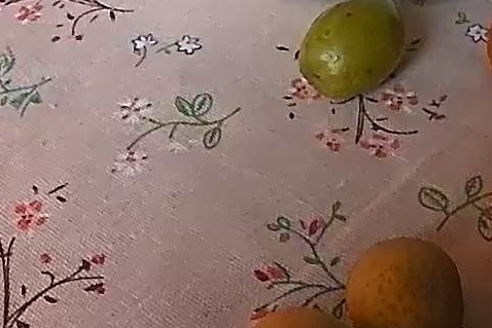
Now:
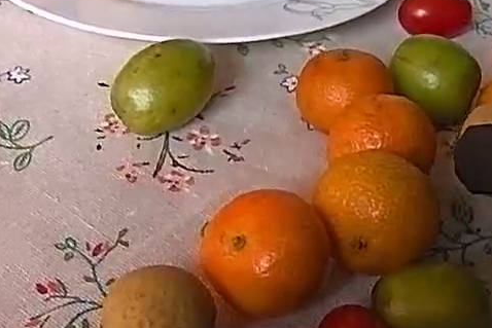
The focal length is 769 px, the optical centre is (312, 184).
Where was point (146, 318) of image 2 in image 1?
[406, 290]
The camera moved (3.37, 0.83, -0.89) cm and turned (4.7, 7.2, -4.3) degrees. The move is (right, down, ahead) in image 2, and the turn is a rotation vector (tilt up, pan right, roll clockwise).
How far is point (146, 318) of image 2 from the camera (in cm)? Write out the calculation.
Same point in image 1: (406, 290)
Lens distortion: small
Without the rotation = (406, 290) rotated by (-4.7, -7.2, 4.3) degrees = (299, 357)
Shift in x = 299 − 146 = 153 px
Pixels from centre = 299 − 312 = -13 px
Depth = (focal length × move right − pixels from centre × move ahead) / shift = (769 × 3.37 − (-13) × (-0.89)) / 153 = (2591.53 − 11.57) / 153 = 2579.96 / 153 = 16.9 cm
